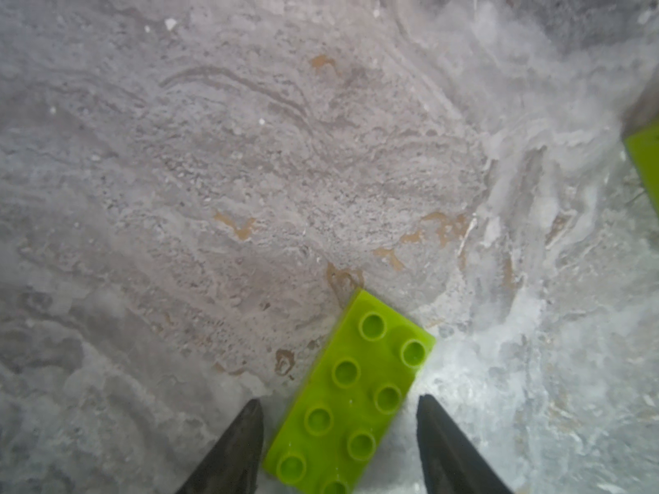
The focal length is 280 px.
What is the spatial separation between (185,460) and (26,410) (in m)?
0.053

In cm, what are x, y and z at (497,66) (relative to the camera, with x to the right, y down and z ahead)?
(6.6, -6.6, 10.7)

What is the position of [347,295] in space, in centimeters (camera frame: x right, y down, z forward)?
(0.7, 1.7, 10.1)

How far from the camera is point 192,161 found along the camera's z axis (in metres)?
0.098

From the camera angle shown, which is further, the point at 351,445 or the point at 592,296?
the point at 592,296

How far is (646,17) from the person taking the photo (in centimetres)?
11.2

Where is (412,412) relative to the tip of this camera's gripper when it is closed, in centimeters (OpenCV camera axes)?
(2.8, 0.6, 1.0)

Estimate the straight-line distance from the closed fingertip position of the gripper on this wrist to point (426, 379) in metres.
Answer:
0.036

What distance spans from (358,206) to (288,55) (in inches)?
2.18

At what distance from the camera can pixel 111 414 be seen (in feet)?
0.310

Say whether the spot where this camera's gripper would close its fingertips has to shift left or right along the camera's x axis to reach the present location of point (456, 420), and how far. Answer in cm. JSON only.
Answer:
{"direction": "right", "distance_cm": 4.6}

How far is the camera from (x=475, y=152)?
0.347ft

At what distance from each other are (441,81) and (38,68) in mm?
136

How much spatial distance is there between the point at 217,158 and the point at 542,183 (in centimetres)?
12.5

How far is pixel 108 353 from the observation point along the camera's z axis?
0.095m

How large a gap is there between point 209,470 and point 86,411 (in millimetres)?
60

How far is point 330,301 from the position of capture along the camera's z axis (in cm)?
10.1

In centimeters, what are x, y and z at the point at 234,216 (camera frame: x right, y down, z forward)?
(-3.3, -1.0, 9.8)

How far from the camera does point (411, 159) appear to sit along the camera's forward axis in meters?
0.104

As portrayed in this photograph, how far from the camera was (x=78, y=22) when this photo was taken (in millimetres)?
95

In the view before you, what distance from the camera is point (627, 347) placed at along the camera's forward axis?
0.361 ft

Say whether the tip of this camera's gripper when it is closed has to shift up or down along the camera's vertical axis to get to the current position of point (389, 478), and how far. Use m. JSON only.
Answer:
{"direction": "down", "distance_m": 0.028}

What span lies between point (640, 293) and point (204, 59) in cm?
19.1
